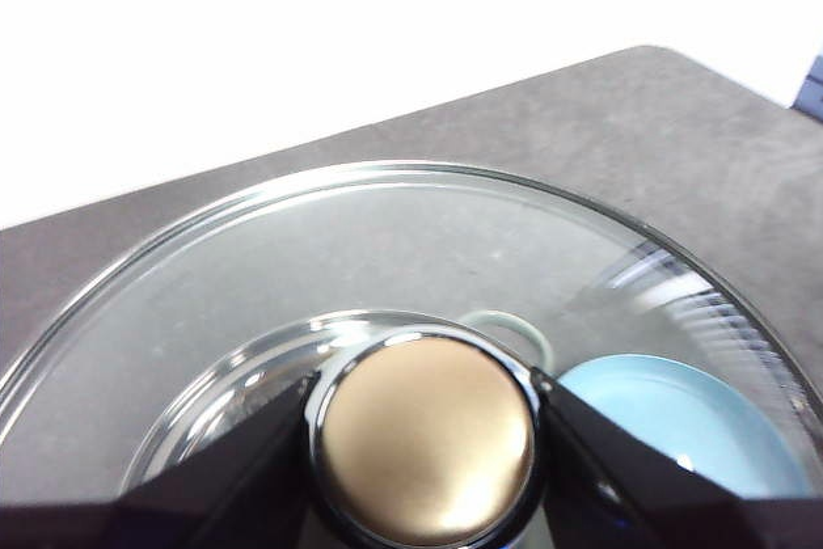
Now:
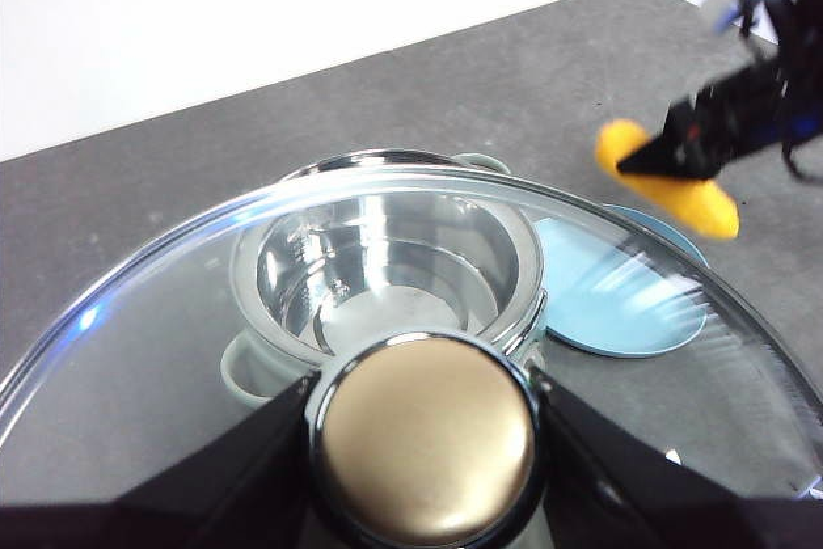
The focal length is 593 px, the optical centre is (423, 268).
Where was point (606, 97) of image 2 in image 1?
[636, 191]
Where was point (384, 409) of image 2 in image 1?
moved
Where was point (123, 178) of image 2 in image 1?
[20, 301]
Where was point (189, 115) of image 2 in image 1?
[119, 207]
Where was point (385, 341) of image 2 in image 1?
moved
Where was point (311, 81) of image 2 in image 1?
[278, 163]
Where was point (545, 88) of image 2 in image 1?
[562, 177]
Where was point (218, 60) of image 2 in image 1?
[158, 141]
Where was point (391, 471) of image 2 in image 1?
moved
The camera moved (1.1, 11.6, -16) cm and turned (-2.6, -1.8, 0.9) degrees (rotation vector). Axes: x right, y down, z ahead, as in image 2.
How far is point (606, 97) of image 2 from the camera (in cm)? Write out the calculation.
In image 1: (636, 191)
Lens distortion: small
Without the rotation = (636, 191) rotated by (2.6, 1.8, -0.9) degrees = (657, 159)
Parallax in y = 159 − 97 = 62 px
Pixels from centre = 159 − 268 = -109 px
Depth = (focal length × move down − pixels from centre × move ahead) ÷ parallax = (593 × 11.6 − (-109) × (-16)) ÷ 62 = (6878.8 − 1744) ÷ 62 = 5134.8 ÷ 62 = 82.8 cm
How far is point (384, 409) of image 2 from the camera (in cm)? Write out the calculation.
In image 1: it moved, so can't triangulate
Estimated depth ≈ 10.0 cm
